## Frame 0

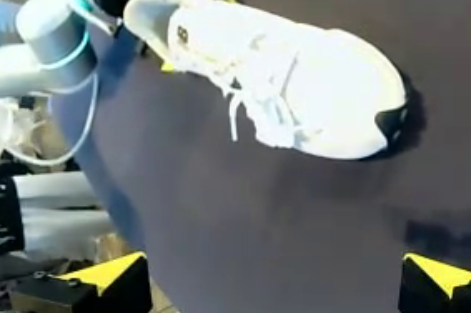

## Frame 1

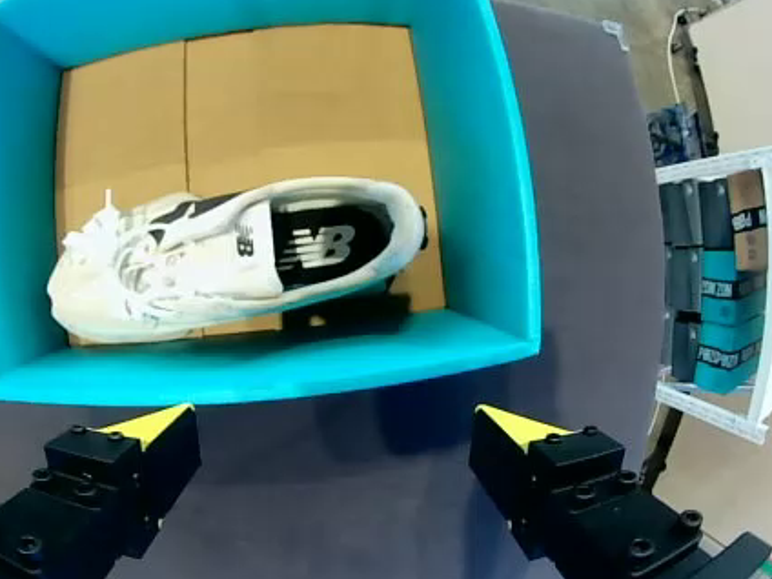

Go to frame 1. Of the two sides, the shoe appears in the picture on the left.
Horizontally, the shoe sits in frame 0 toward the right.
